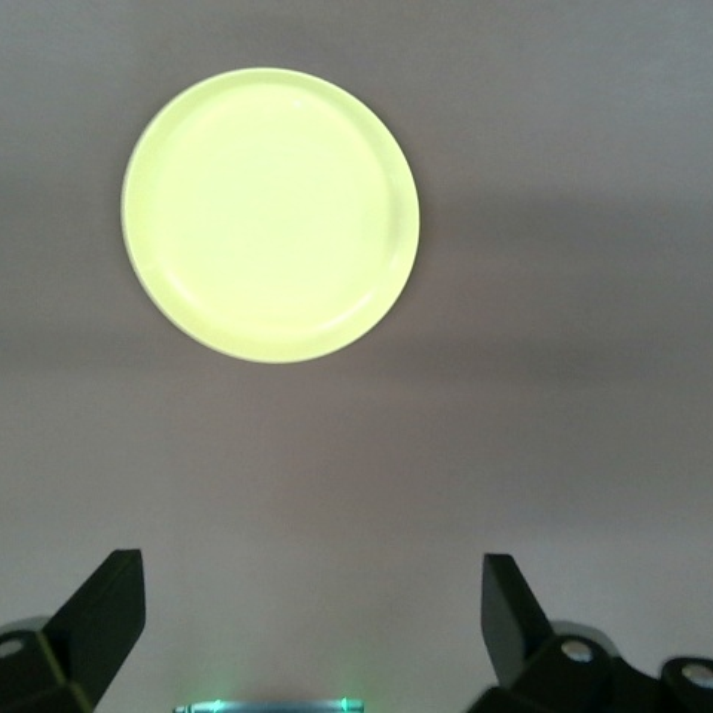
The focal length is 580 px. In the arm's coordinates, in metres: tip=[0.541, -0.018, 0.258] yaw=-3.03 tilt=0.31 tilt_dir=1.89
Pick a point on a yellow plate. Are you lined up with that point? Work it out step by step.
Yellow plate: at (271, 216)
Spot straight below the gripper: (313, 297)
Error right in the picture ≈ -0.026 m
Error up in the picture ≈ 0.055 m
Picture right, in the arm's axes = (cos(yaw), sin(yaw)) = (cos(-3.03), sin(-3.03)) = (-0.994, -0.111)
Picture up, in the arm's axes = (-sin(yaw), cos(yaw)) = (0.111, -0.994)
Move = error right * picture right + error up * picture up = -0.026 * (-0.994, -0.111) + 0.055 * (0.111, -0.994) = (0.032, -0.052) m
New position = tip + move = (0.541, -0.018) + (0.032, -0.052) = (0.573, -0.070) m
Length of the move = sqrt(0.032^2 + (-0.052)^2) = 0.061 m
Lined up (within 0.02 m)? 0.061 >= 0.02, so no
